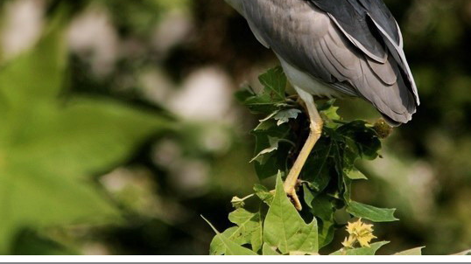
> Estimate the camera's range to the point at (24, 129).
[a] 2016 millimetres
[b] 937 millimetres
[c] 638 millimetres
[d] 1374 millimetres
b
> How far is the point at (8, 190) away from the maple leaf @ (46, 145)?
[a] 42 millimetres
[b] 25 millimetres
a
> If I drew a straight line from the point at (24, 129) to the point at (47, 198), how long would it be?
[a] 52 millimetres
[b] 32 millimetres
a
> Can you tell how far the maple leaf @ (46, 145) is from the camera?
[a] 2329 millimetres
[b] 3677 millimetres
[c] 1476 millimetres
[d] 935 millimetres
d
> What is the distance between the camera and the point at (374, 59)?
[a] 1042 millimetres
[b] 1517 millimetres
a
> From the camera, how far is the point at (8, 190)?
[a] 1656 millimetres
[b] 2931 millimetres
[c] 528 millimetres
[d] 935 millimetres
d
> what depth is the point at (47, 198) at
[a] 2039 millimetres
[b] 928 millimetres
b
